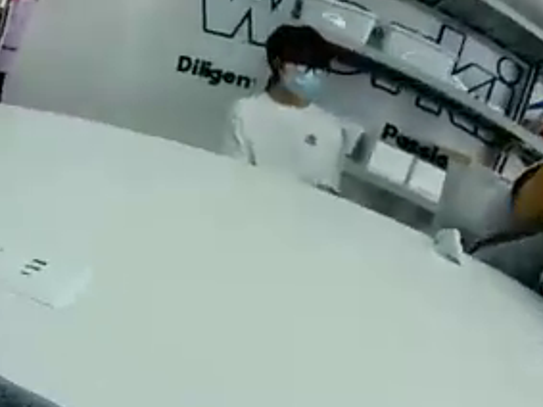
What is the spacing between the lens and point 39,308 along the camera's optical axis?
0.714 ft

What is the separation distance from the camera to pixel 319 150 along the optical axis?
4.547 feet

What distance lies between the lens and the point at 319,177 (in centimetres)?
139.1

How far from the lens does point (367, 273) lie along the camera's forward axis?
18.69 inches

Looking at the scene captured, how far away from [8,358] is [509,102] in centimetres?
286.0

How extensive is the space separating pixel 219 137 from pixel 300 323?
2245 millimetres

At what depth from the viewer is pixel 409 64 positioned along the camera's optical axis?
6.568 ft

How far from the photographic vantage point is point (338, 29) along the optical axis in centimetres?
200.2

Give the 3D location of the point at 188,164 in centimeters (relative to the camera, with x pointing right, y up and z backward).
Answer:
(-13.7, 6.9, -68.0)

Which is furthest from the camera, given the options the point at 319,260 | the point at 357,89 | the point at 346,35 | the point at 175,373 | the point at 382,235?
the point at 357,89

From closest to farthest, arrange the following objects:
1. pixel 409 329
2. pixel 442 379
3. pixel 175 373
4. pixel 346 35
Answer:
pixel 175 373, pixel 442 379, pixel 409 329, pixel 346 35

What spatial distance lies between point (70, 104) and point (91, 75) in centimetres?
22.4

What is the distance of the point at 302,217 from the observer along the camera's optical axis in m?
0.594

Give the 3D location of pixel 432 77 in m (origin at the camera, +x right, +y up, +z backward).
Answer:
(0.790, 0.650, -1.823)

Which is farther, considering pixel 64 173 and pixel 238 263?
pixel 64 173

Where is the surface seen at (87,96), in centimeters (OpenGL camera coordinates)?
(-108.8, 71.5, -227.7)

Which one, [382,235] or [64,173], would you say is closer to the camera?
[64,173]

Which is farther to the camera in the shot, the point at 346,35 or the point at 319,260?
the point at 346,35

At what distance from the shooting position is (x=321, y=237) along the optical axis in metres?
0.537

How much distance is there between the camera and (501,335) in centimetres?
46.4

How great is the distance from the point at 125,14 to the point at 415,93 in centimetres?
177.3

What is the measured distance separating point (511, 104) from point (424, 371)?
2.612 m

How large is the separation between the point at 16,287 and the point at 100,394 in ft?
0.362
